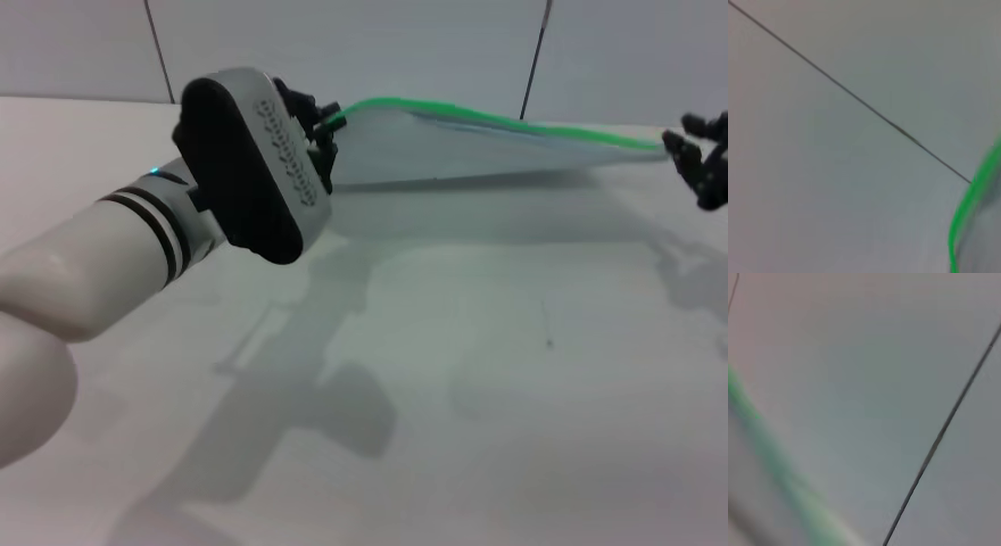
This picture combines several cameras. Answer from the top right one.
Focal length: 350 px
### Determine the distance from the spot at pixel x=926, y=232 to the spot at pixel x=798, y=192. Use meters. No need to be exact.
0.18

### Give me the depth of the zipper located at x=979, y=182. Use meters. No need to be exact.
0.50

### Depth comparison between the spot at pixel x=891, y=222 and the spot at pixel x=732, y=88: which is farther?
spot at pixel x=891, y=222

